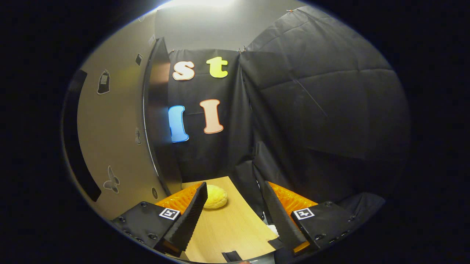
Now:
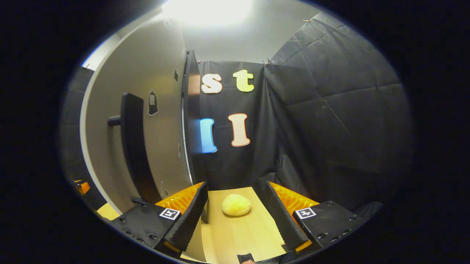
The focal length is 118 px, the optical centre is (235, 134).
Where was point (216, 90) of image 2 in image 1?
[187, 77]
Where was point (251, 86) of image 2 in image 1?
[224, 72]
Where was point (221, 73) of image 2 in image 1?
[194, 60]
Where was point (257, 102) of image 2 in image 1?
[230, 88]
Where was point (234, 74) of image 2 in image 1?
[208, 61]
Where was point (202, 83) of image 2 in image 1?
[174, 71]
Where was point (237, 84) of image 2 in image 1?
[210, 70]
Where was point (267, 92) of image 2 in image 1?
[242, 78]
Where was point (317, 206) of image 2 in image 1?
on the gripper
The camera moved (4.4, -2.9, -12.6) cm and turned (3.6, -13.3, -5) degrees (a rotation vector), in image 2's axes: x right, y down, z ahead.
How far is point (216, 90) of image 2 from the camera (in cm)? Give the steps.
Match in image 1: (187, 77)
Lens distortion: too large to triangulate
Depth ≈ 104.0 cm
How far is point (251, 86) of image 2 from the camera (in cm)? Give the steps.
Match in image 1: (224, 72)
Lens distortion: too large to triangulate
Depth ≈ 117.2 cm
